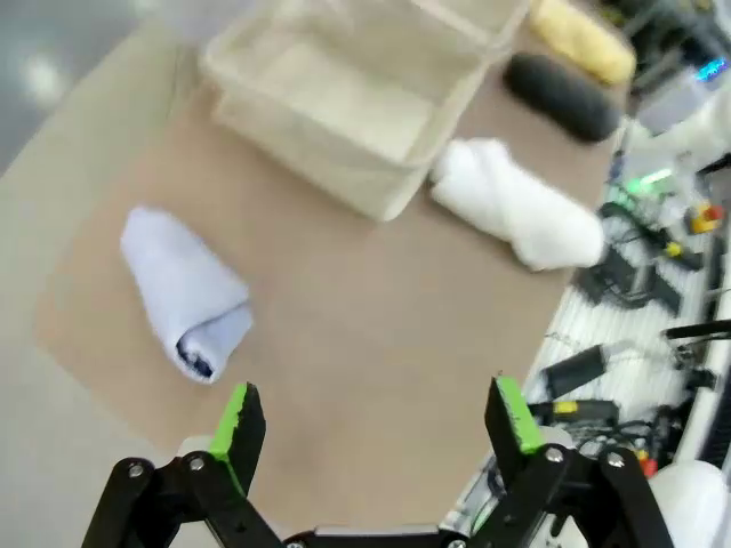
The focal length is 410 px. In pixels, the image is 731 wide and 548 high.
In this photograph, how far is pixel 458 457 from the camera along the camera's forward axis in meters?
0.486

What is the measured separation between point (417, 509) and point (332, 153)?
44.1cm

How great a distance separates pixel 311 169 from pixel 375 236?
0.377ft

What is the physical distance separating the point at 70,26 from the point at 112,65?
0.436m

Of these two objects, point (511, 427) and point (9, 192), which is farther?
point (9, 192)

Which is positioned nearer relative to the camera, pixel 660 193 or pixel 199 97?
pixel 199 97

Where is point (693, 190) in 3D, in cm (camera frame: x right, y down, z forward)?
(79.6, -21.3, 75.6)

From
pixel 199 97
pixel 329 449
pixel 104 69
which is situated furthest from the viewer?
pixel 104 69

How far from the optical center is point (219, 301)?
0.355m

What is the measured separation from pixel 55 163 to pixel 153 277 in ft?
4.603

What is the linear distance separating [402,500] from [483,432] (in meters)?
0.136

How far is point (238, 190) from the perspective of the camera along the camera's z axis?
1.602 feet

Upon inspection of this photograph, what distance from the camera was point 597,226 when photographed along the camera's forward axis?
48.8 centimetres

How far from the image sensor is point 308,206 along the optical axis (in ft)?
1.649

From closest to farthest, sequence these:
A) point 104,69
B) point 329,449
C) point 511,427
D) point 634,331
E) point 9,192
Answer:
point 511,427, point 329,449, point 634,331, point 9,192, point 104,69

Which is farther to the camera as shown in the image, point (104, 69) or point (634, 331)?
point (104, 69)

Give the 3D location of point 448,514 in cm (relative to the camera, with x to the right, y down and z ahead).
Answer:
(11.0, 30.6, 47.0)

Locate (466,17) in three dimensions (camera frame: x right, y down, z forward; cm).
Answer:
(18.1, -45.8, 61.4)

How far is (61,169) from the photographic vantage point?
48.80 inches

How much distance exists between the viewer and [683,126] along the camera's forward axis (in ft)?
2.170

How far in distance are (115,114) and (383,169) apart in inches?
56.43

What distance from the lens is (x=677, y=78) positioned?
64.00 inches

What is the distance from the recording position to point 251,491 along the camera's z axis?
1.422ft
